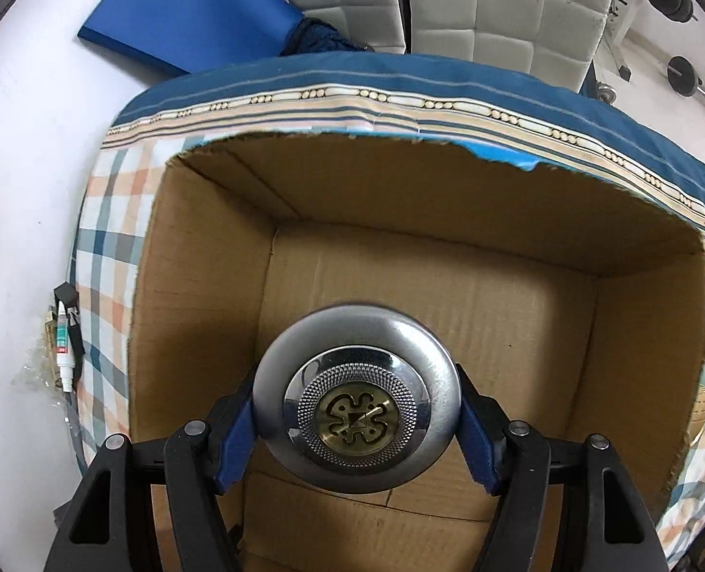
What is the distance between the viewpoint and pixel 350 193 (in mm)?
154

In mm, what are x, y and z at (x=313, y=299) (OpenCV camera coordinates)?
(-28, 10, 215)

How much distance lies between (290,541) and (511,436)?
0.268m

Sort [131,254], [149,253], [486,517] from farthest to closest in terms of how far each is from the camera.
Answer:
[131,254] → [486,517] → [149,253]

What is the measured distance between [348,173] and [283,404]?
4.00 inches

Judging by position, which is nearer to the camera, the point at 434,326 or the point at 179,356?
the point at 179,356

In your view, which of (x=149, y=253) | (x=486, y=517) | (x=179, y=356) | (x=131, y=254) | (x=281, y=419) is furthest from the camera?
(x=131, y=254)

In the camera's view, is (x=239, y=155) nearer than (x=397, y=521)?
Yes

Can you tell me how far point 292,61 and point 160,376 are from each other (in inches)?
11.98

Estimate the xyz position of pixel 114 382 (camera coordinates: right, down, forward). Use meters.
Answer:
(-0.297, 0.119, 0.268)

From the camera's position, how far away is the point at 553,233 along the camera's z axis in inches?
5.25

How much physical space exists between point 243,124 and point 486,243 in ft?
0.782

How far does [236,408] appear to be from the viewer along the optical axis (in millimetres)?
84

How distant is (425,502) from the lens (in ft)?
0.606

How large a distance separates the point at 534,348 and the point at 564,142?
0.564ft

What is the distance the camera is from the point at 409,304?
20.1cm

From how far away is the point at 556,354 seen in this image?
17.4 centimetres

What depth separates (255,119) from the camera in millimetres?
239

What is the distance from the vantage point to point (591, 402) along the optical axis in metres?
0.144

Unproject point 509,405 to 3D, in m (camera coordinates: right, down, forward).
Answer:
(0.112, 0.085, 0.179)

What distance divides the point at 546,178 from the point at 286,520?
31.3 cm

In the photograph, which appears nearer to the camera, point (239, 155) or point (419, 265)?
point (239, 155)

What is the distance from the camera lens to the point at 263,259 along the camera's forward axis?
0.703 feet
